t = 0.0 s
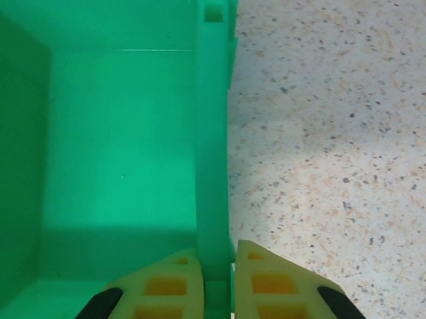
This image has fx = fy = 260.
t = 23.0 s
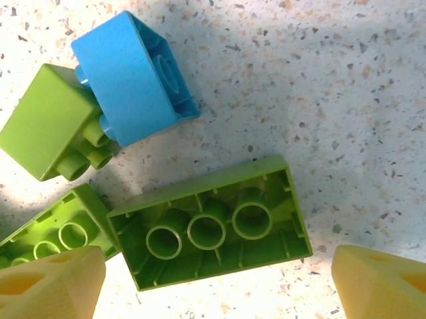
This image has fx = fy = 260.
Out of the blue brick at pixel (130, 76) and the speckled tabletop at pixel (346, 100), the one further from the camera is the speckled tabletop.
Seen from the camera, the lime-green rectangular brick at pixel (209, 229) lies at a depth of 9.7 cm.
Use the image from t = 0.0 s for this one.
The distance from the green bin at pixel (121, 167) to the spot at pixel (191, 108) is 5.5 cm.
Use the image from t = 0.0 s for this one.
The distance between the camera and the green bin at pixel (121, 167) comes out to 15.7 cm.
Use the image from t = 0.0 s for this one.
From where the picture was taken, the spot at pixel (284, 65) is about 16.2 cm away.
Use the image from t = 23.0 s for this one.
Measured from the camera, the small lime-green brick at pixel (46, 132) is 7.7 cm away.
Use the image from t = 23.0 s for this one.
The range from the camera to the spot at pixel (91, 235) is 10.9 cm.
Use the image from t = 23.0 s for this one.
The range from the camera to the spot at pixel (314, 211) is 10.3 cm.
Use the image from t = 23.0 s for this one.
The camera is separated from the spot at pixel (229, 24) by 9.3 cm.
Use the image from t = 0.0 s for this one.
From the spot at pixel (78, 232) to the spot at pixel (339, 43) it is 19.8 cm.
